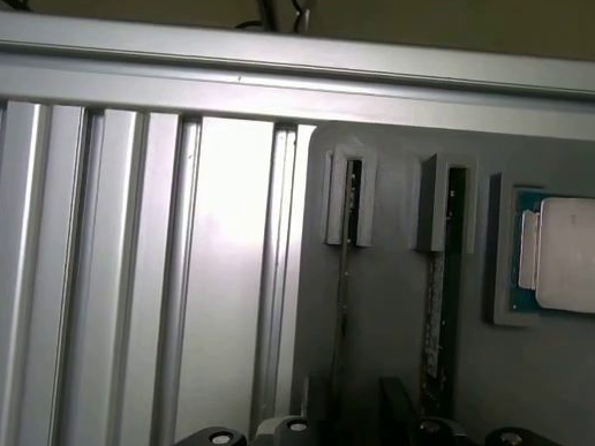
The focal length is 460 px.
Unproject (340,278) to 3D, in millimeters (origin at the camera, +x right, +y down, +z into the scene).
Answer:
(16, 20, 167)

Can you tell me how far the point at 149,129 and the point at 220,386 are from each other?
112 millimetres

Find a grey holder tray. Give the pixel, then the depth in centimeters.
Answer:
(394, 320), 17.5 centimeters

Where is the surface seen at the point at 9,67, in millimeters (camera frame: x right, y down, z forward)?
(-123, -66, 197)

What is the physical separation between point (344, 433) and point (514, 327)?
7.8 cm

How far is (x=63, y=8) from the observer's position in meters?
1.108

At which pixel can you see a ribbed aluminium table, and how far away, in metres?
[89, 285], 0.194 metres

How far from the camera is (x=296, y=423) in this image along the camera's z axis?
11.4cm

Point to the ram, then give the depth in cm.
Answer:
(346, 285), 16.9 cm

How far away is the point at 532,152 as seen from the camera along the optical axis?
0.177m

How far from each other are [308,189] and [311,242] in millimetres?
21

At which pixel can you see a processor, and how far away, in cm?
(581, 255), 16.1 cm

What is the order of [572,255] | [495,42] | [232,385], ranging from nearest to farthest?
[572,255] → [232,385] → [495,42]

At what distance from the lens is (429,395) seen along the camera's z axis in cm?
16.5

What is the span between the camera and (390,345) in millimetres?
175

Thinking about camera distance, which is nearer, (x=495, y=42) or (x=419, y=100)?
(x=419, y=100)

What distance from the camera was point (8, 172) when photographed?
19.7cm

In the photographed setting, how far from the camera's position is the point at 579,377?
0.565 ft

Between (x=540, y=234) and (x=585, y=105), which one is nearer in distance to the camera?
(x=540, y=234)

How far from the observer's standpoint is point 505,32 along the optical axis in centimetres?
107.4

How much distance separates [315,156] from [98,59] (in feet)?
0.347
